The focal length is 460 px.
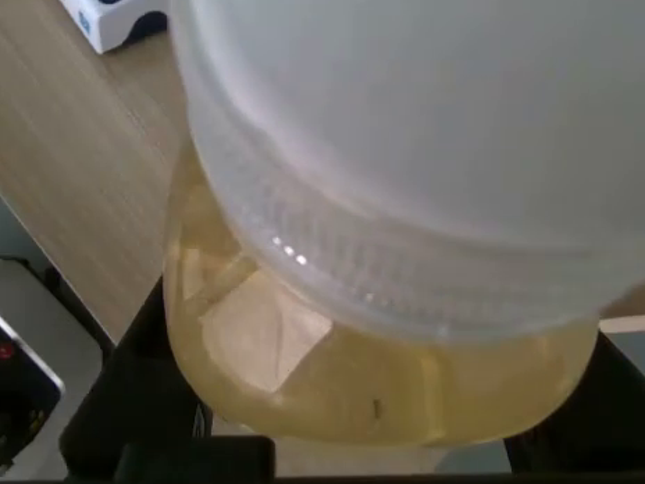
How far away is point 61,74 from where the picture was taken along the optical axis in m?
0.43

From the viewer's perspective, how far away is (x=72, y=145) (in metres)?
0.41

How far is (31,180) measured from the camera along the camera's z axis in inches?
15.42

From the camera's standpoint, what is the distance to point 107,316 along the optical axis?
379 millimetres

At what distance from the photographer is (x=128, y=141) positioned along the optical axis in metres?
0.43

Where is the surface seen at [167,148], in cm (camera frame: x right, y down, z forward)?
(-15.2, -9.2, 43.6)

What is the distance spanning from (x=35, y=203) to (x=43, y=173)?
0.03 m

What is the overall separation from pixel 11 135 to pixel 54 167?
0.161 ft

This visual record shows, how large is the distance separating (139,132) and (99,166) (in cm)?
5.1

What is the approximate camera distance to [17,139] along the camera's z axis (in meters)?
0.40

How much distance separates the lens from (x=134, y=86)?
44.5 centimetres

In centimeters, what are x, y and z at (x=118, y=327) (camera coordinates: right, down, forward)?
(-17.5, 7.3, 37.9)

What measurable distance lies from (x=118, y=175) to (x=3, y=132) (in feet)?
0.35

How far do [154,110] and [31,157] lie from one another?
122 mm

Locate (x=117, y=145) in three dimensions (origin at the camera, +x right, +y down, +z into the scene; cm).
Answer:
(-19.7, -9.3, 42.4)

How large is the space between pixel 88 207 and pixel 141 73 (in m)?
0.15

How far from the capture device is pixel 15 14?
0.43 meters

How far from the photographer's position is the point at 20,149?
39.6 centimetres
